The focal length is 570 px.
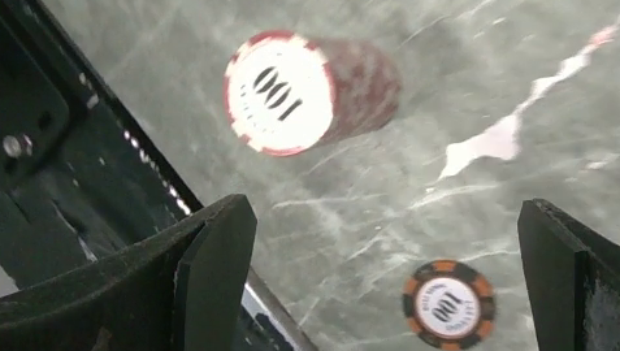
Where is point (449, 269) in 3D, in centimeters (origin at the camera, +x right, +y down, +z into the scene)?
(5.9, 4.0, 23.5)

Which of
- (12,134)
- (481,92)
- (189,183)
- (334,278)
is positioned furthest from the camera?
(12,134)

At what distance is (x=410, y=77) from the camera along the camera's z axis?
230 millimetres

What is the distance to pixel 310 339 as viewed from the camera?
0.274 metres

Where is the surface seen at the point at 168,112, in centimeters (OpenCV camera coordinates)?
(-6.7, -3.1, 28.6)

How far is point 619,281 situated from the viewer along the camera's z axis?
8.0 centimetres

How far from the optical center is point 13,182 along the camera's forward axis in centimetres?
32.8

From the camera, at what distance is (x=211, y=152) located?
0.917ft

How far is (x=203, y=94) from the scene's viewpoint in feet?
0.904

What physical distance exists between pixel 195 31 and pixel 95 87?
0.217 feet

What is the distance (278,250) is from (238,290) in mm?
129

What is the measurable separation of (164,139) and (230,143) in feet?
0.124

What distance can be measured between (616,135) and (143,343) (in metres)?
0.179

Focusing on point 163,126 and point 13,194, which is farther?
point 13,194

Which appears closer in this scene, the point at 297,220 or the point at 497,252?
the point at 497,252

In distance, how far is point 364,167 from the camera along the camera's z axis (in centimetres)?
24.6

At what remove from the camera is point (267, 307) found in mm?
280

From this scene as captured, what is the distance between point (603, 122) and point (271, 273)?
0.164 metres

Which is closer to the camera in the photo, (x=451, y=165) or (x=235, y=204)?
(x=235, y=204)

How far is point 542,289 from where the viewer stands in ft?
0.386

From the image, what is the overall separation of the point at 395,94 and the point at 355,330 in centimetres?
11.0

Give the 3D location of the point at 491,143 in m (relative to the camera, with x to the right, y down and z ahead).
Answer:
(0.073, -0.013, 0.219)

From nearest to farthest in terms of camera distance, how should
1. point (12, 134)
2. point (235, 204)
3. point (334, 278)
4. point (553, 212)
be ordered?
point (553, 212)
point (235, 204)
point (334, 278)
point (12, 134)
